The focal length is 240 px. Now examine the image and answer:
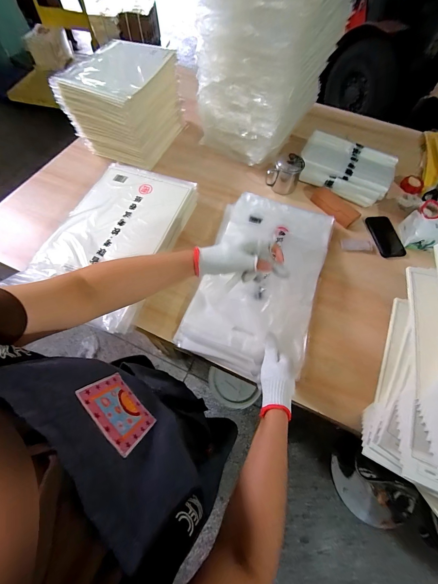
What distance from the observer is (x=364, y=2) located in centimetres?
174.7

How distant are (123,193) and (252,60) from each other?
465mm

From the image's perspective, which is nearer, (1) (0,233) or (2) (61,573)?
(2) (61,573)

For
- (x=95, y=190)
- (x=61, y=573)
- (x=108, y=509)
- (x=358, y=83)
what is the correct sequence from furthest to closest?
(x=358, y=83), (x=95, y=190), (x=108, y=509), (x=61, y=573)

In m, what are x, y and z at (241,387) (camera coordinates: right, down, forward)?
(0.100, 0.427, 1.085)

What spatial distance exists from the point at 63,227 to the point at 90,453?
23.58 inches

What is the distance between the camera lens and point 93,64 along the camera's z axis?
0.72 m

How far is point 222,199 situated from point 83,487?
79.1 centimetres

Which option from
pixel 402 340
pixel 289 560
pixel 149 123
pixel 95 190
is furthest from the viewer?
pixel 289 560

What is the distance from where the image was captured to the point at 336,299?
65.0cm

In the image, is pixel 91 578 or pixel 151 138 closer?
pixel 91 578

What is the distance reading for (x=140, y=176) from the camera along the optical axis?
724 millimetres

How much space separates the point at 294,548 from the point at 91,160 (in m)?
1.75

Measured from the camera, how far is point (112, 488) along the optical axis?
7.79 inches

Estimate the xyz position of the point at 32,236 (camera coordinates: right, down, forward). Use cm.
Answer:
(-53.7, -15.8, 69.8)

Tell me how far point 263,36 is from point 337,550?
179.3 cm

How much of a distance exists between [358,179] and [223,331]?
0.65 meters

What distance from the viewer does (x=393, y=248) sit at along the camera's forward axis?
72.8 cm

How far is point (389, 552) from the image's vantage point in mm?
1013

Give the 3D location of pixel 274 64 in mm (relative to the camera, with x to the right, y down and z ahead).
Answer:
(131, -537, 573)

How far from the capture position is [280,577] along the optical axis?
1015mm

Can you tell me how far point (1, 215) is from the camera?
2.440 ft

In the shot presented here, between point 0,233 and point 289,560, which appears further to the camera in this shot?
point 289,560
